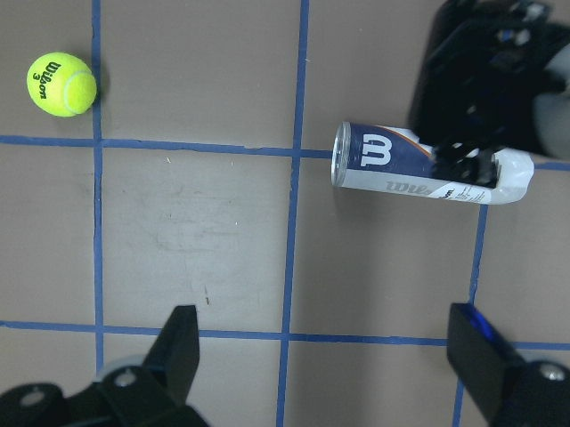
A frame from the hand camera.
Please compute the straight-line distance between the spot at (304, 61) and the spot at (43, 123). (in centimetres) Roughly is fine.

Roughly 31 centimetres.

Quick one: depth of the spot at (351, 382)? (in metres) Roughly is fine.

It's 0.55 metres away.

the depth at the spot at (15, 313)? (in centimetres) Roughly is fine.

52 centimetres from the camera.

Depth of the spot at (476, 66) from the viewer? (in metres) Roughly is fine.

The camera is 0.23 metres from the spot at (476, 66).

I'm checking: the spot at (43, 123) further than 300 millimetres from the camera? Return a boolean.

True

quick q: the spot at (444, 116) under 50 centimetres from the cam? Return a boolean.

True

